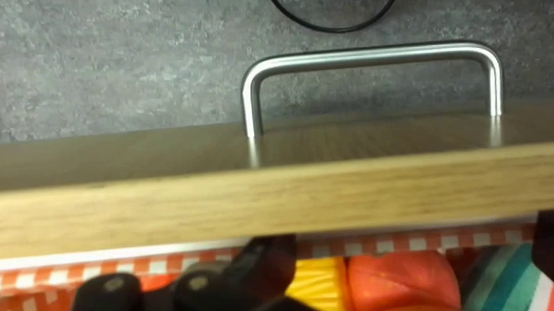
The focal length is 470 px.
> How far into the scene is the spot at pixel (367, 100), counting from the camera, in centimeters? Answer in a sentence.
The camera sees the spot at pixel (367, 100) at a depth of 95.0 cm.
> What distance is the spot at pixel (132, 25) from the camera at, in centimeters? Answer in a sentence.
Looking through the camera, the spot at pixel (132, 25) is about 94.2 cm away.
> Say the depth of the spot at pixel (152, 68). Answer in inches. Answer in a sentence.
The depth of the spot at pixel (152, 68) is 37.5 in.
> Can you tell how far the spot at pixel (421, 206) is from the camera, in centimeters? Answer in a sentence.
In camera coordinates, the spot at pixel (421, 206) has a depth of 12.4 cm.
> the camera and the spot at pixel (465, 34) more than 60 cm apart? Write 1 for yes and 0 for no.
1
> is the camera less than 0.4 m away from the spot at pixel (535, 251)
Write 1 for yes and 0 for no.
1
